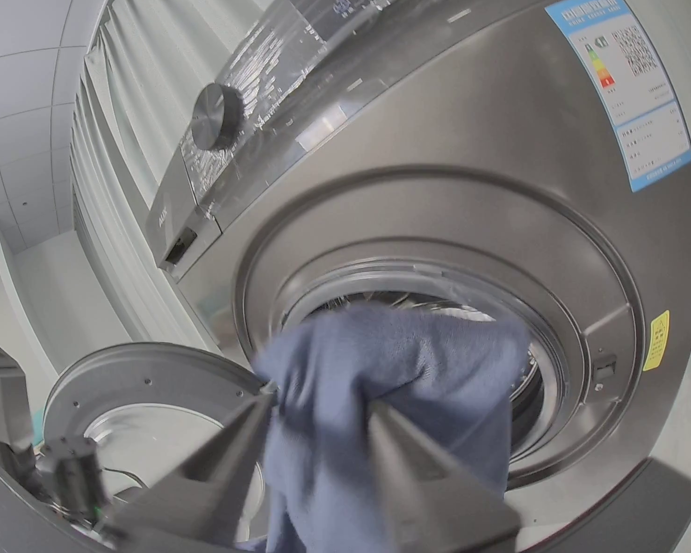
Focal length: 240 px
The camera is separated from the spot at pixel (207, 134) by 0.163 m.
The camera is separated from the spot at pixel (476, 176) by 0.128 m.
From the viewpoint of this photo, the spot at pixel (469, 252) is 0.158 m away.
From the lens, the spot at pixel (264, 103) is about 0.144 m away.
